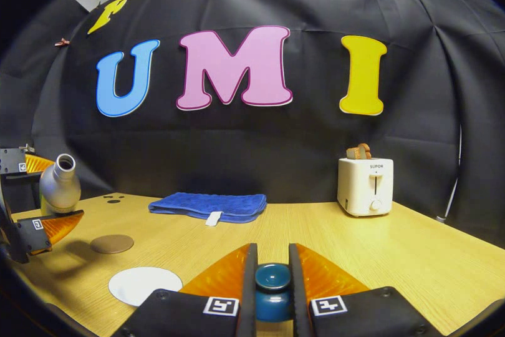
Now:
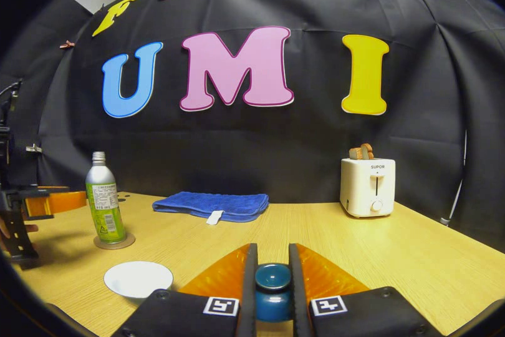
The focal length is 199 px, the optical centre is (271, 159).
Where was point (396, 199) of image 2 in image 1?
[394, 198]
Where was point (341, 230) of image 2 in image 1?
[341, 229]
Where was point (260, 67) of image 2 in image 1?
[259, 66]
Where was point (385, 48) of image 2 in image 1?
[383, 49]
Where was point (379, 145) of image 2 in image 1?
[375, 144]
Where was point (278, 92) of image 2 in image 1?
[277, 91]
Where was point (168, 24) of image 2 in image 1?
[166, 21]
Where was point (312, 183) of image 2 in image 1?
[310, 182]
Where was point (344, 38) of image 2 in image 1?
[343, 39]
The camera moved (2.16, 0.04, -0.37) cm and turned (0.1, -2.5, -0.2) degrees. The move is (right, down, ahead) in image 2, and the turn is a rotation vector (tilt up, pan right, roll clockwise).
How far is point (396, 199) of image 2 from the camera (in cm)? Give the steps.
Match in image 1: (394, 198)
Lens distortion: too large to triangulate
Estimated depth: about 58.9 cm
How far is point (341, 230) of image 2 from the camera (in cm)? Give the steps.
Match in image 1: (341, 229)
Lens distortion: too large to triangulate
Estimated depth: about 40.4 cm
